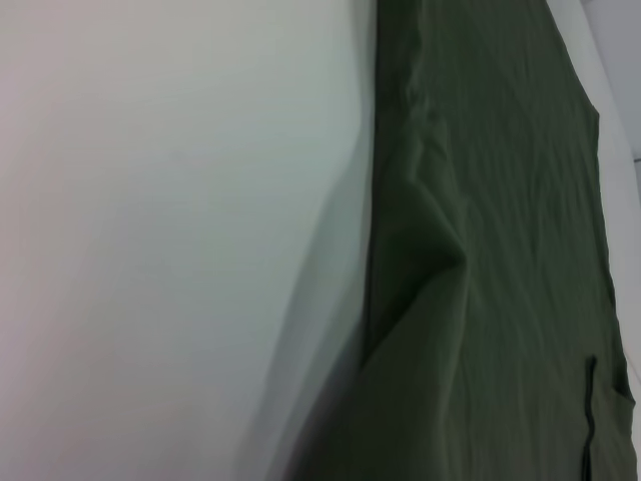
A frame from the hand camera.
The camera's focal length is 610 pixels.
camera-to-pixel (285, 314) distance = 19 cm
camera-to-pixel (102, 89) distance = 15 cm
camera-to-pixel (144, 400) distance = 14 cm
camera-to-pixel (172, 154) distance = 16 cm
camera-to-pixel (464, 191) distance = 34 cm
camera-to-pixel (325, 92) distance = 24 cm
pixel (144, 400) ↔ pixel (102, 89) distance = 7 cm
